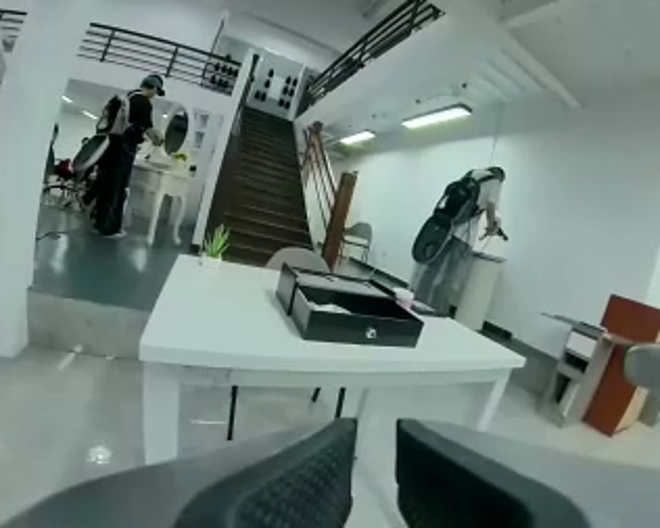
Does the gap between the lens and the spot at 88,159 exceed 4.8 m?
no

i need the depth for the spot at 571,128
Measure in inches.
93.2 in from the camera.

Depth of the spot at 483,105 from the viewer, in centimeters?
Depth: 338.5 cm.

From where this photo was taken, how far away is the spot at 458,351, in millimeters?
Approximately 649 mm.

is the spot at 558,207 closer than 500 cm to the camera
yes

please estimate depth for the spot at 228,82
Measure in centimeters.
Estimated at 681.3 cm.

